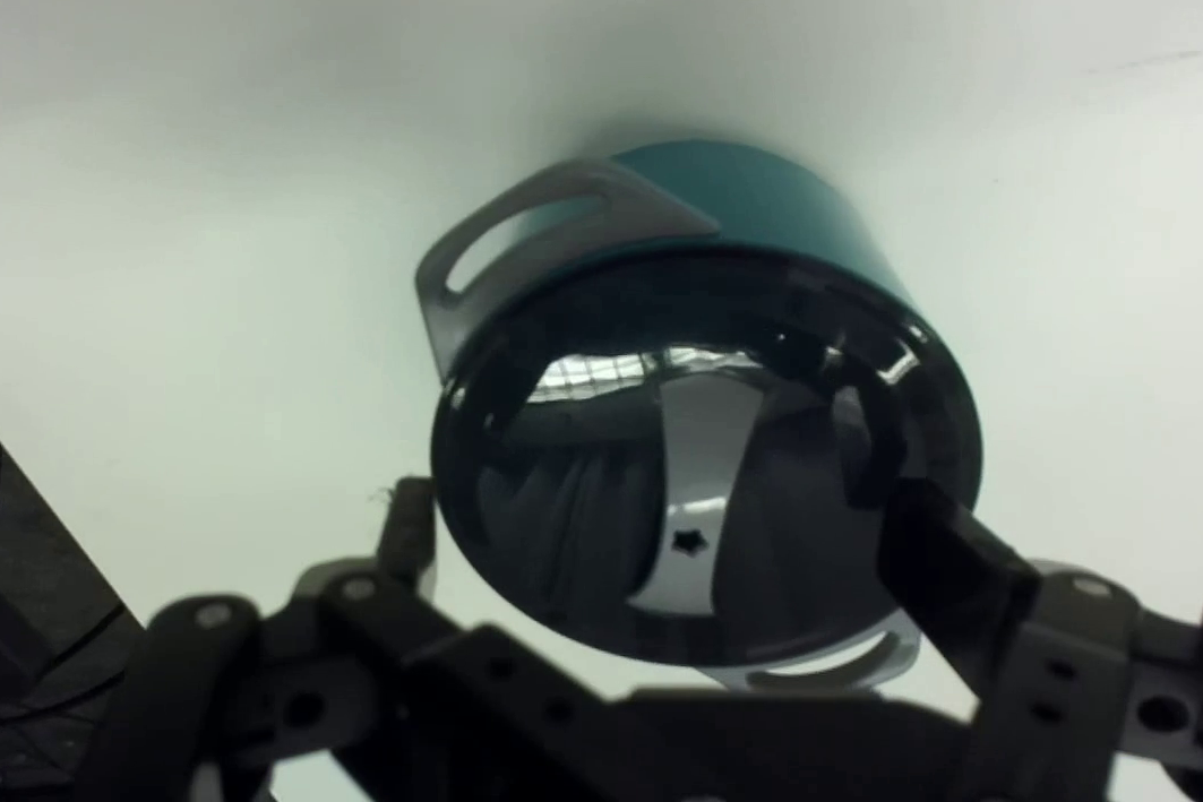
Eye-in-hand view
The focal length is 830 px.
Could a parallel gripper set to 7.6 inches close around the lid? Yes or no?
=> Yes
